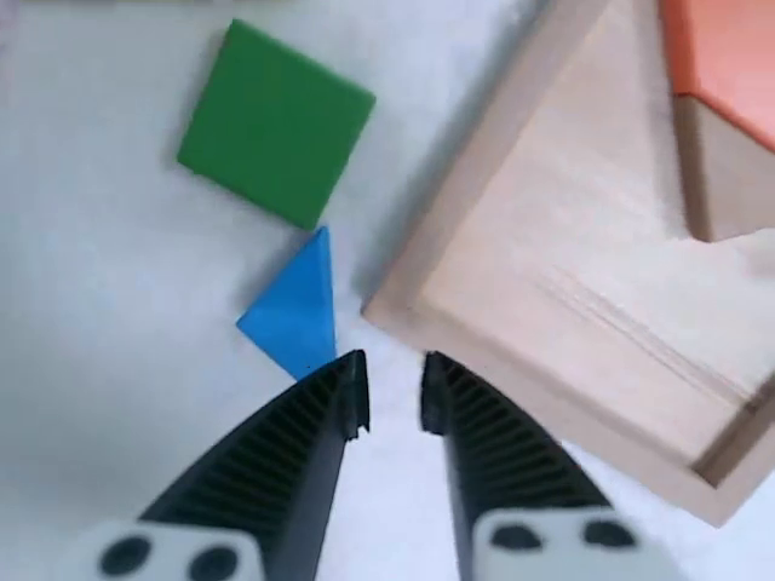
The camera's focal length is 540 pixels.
**What does the green square at (x=275, y=127) measure across?
Options: 157 millimetres | 36 millimetres | 96 millimetres | 59 millimetres**
36 millimetres

**What's the range from the camera to the green square at (x=275, y=127)?
Options: 58 millimetres | 86 millimetres | 192 millimetres | 129 millimetres**
129 millimetres

**Looking at this photo, what's the depth of the small blue triangle at (x=288, y=321)?
Options: 43 millimetres | 78 millimetres | 143 millimetres | 23 millimetres**
143 millimetres

